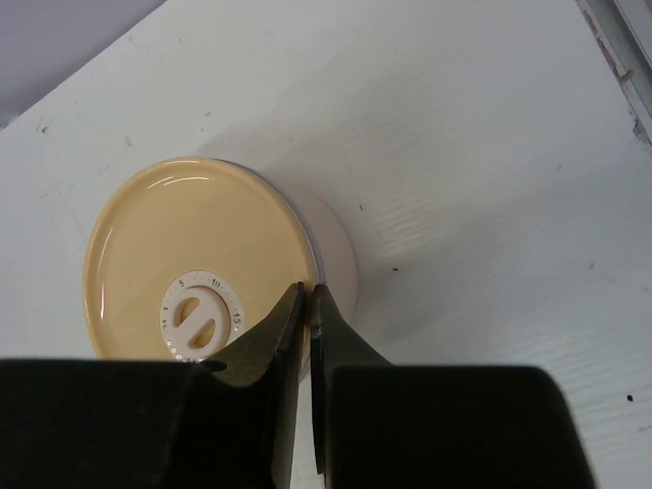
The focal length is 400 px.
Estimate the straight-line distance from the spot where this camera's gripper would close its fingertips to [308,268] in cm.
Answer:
1.0

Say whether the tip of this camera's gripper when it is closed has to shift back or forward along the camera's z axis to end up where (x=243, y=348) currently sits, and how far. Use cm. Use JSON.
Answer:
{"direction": "back", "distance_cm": 6.3}

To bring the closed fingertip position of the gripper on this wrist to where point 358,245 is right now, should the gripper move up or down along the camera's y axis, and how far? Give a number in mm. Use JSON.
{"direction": "up", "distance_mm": 20}

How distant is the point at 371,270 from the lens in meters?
0.21

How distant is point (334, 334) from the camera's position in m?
0.10

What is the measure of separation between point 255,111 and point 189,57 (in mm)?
60

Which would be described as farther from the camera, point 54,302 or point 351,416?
point 54,302

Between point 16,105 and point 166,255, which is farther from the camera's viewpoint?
point 16,105

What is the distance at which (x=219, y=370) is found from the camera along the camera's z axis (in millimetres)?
72

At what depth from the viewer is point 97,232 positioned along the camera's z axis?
17.9 centimetres

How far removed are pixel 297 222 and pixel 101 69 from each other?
0.22 m

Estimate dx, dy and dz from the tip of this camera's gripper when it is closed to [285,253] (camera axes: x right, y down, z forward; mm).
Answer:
(-9, -16, 3)

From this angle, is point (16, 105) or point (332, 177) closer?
point (332, 177)

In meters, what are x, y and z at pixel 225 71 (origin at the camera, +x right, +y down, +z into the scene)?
(-0.061, -0.108, 0.239)

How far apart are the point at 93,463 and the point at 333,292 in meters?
0.19

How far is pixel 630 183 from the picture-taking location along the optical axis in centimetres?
17.4

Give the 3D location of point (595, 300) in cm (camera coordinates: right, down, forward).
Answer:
(12.2, 2.2, 17.9)

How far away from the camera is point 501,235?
7.53 inches

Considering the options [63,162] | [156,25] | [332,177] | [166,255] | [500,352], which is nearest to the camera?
[166,255]

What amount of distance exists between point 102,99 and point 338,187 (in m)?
0.18

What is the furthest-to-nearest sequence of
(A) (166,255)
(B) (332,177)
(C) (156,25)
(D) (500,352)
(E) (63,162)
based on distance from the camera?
(E) (63,162) > (C) (156,25) > (B) (332,177) > (D) (500,352) > (A) (166,255)

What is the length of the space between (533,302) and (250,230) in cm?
13.5

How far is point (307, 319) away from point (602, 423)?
0.527 ft

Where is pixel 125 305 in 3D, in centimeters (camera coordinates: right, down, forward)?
(-9.1, 2.5, 18.0)

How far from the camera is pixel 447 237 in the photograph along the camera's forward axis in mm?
200

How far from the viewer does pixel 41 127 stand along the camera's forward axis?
29.0 centimetres

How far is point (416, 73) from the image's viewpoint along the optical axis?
0.20 metres
